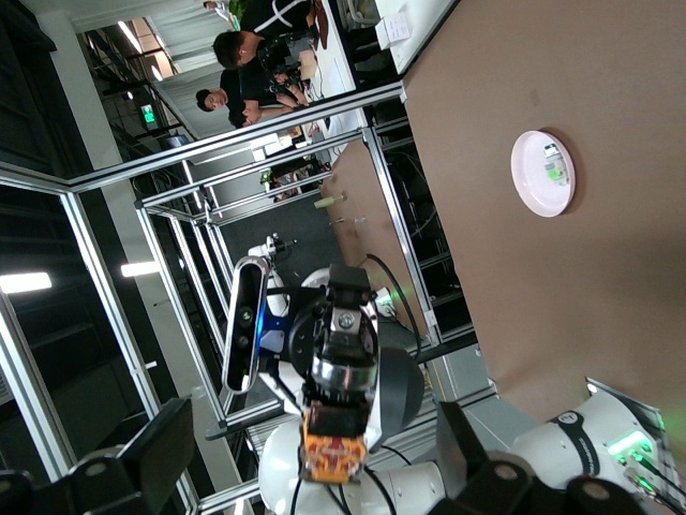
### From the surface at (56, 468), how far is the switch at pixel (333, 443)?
They're about 32.2 inches apart.

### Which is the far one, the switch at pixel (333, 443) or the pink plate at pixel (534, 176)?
The pink plate.

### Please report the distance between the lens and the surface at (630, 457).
32.3 inches from the camera.

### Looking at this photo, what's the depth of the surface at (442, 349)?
86.1 inches or so.

